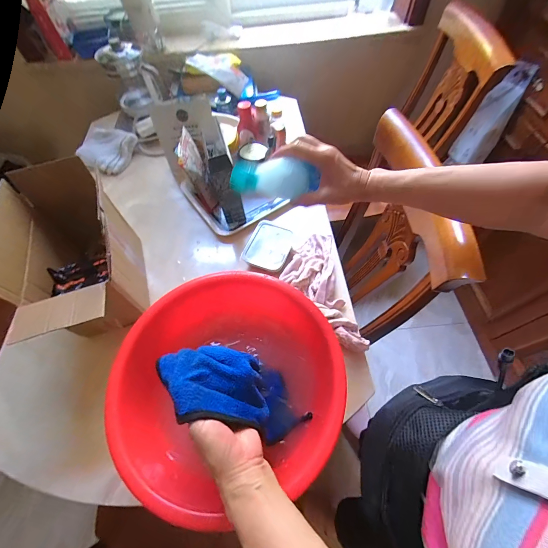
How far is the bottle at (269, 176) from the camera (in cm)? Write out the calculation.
Edge pixels: (231, 171), (320, 181)
Actual size ≈ 12.4 cm
Size in the image = √((320 - 231)² + (181 - 171)²) = 90 px
Focal length ≈ 280 px
Depth = focal length × actual size / size in the image = 280 × 12.4 / 90 = 38.6 cm
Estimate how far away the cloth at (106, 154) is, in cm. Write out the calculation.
Edge pixels: (82, 142), (132, 158)
Actual size ≈ 18.0 cm
Size in the image = √((132 - 82)² + (158 - 142)²) = 52 px
Depth = focal length × actual size / size in the image = 280 × 18.0 / 52 = 96.9 cm
